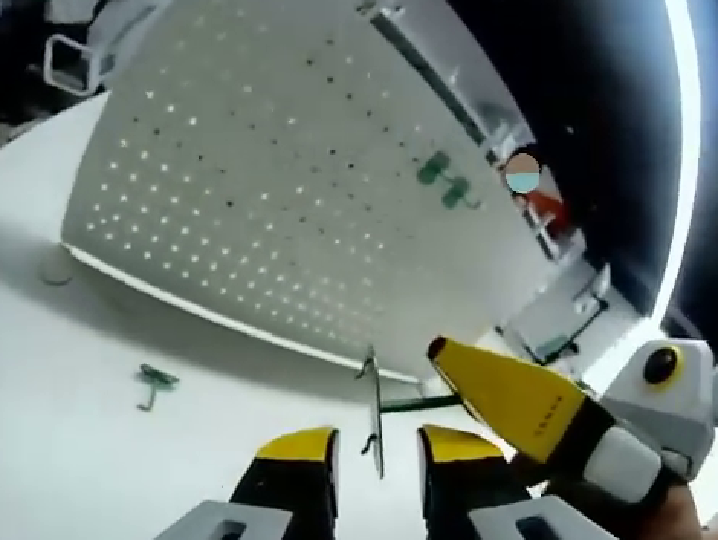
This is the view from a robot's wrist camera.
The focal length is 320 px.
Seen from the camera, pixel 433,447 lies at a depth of 0.085 m.
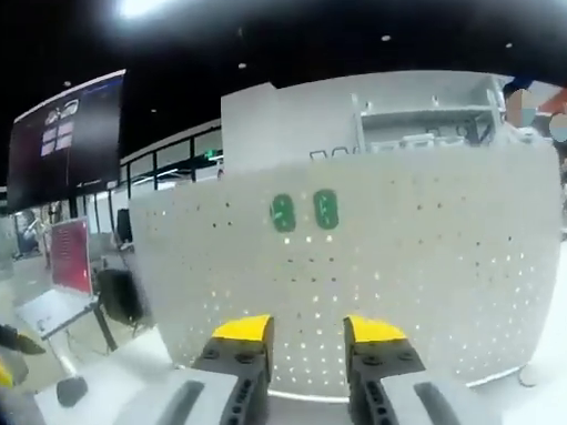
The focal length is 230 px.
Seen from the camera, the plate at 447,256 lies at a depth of 0.217 m.
